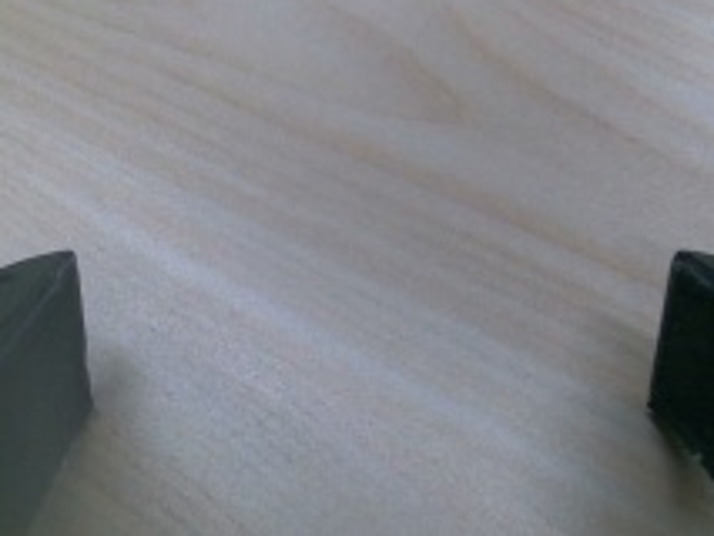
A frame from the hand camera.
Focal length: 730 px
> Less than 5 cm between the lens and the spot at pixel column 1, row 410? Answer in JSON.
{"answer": false}
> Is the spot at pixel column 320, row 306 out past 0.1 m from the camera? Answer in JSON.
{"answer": true}
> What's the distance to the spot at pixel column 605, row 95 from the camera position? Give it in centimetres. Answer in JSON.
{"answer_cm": 16.3}
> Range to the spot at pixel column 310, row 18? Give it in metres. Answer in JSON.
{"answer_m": 0.174}
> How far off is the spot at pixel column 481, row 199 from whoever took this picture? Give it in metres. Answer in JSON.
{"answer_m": 0.151}
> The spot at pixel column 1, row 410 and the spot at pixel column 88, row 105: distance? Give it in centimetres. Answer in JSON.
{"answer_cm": 10.6}
